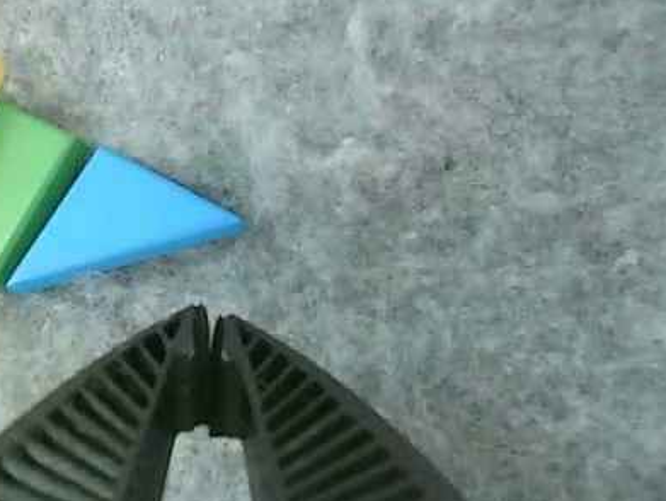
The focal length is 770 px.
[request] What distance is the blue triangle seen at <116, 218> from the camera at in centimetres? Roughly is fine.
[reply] That's 15 centimeters.
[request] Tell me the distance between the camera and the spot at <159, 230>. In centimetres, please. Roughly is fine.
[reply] I'd estimate 14 centimeters.
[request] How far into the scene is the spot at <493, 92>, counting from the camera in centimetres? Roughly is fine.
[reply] Approximately 16 centimeters.
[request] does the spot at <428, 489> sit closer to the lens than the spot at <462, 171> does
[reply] yes
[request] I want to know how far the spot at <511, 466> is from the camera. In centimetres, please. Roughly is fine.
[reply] It's roughly 14 centimeters from the lens.
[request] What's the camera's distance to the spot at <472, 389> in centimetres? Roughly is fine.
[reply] About 15 centimeters from the camera.
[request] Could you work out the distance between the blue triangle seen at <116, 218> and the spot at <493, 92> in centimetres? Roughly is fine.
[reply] Estimated: 8 centimeters.
